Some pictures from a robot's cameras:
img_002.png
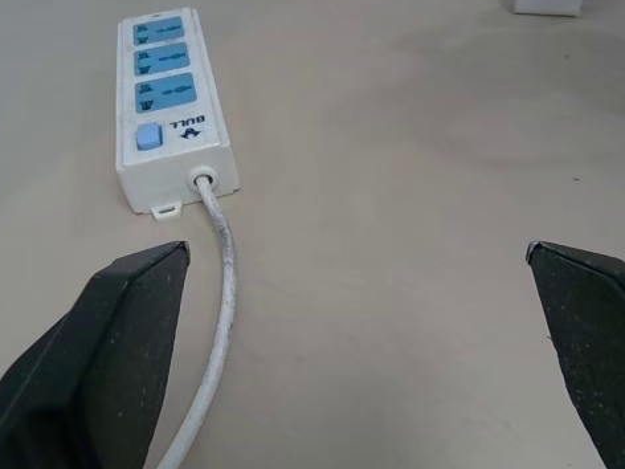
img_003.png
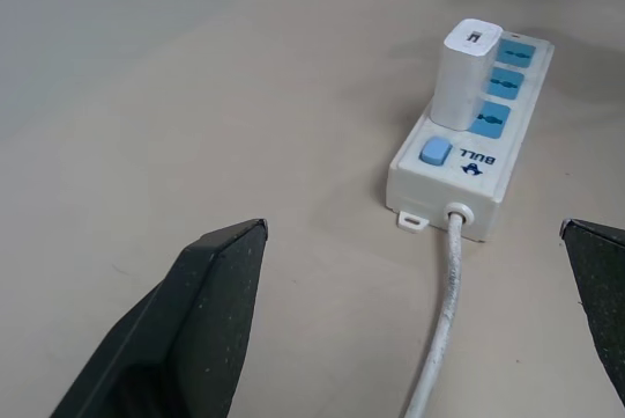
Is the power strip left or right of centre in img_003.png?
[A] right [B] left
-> [A]
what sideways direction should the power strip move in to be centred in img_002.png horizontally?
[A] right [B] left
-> [A]
